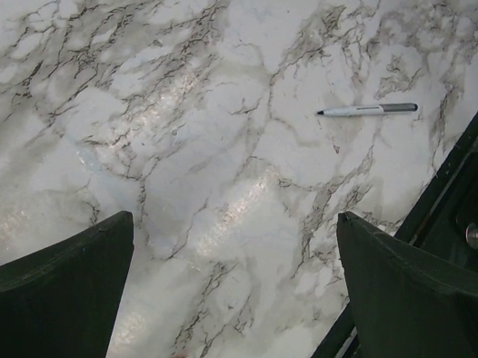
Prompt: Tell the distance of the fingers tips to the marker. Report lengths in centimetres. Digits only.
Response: 28.8

